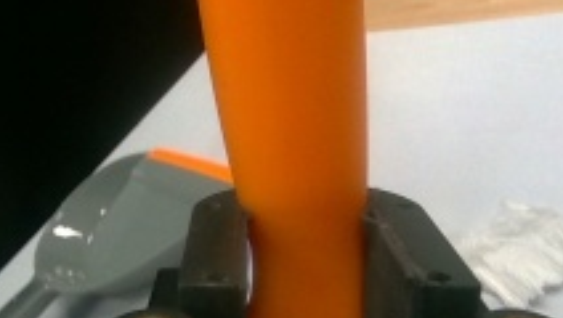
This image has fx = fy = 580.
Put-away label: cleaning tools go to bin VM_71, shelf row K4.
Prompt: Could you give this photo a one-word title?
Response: Grip

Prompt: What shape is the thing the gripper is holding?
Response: It is a long, smooth, rod-like shape that narrows slightly towards the gripper.

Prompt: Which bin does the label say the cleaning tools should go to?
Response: The label says they go to bin VM_71.

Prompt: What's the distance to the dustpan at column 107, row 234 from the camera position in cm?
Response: approximately 45.8 centimetres

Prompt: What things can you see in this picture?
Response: There is an orange rod-like object between dark gripper fingers, a grey dustpan with an orange edge, and a bundle of white stringy material on a pale surface.

